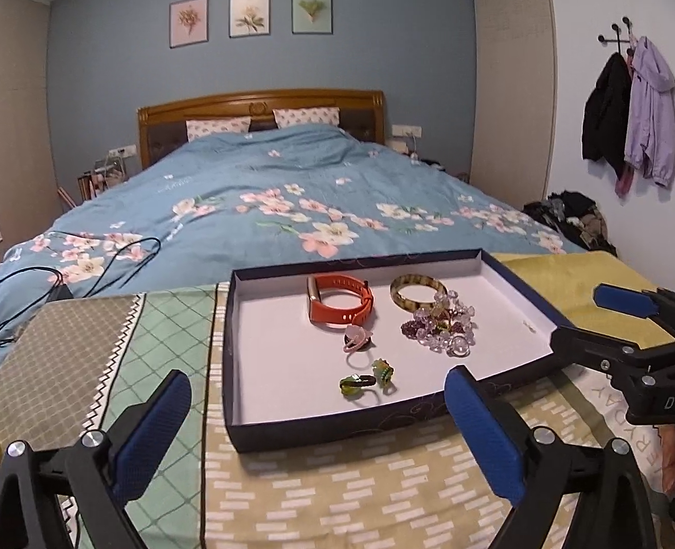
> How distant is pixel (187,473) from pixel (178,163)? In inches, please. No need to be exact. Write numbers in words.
sixty-five inches
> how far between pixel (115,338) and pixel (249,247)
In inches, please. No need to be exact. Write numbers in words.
twelve inches
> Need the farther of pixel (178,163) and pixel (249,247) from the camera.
pixel (178,163)
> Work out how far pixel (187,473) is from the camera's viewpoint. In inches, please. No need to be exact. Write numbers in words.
six inches
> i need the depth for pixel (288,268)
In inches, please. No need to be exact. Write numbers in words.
thirteen inches
